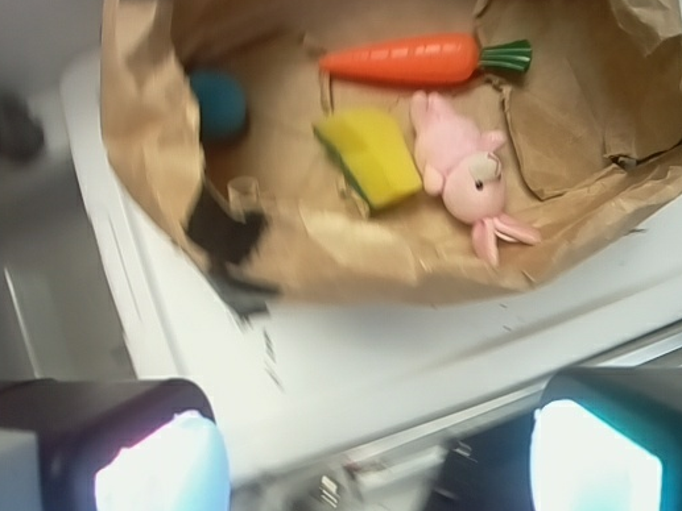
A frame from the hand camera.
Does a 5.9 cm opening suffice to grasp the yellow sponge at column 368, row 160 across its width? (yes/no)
yes

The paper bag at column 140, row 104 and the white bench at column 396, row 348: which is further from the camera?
white bench

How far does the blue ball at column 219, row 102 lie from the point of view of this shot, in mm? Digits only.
245

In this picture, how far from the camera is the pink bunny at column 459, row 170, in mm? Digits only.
238

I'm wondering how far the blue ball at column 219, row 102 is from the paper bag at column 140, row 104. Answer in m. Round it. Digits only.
0.08

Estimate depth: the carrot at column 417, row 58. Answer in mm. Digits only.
252

